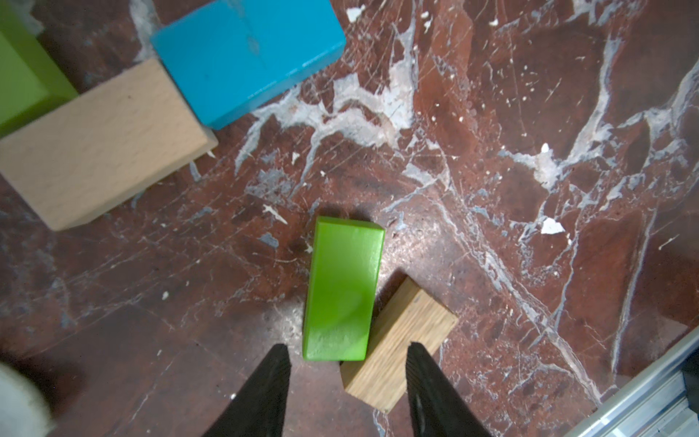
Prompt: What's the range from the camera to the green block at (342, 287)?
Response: Its depth is about 108 millimeters.

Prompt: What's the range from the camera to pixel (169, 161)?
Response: Its depth is about 86 millimeters.

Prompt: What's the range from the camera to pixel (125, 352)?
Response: Its depth is about 108 millimeters.

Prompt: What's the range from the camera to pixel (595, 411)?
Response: Its depth is about 181 millimeters.

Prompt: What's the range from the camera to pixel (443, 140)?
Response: Its depth is about 121 millimeters.

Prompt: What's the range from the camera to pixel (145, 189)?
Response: Its depth is about 99 millimeters.

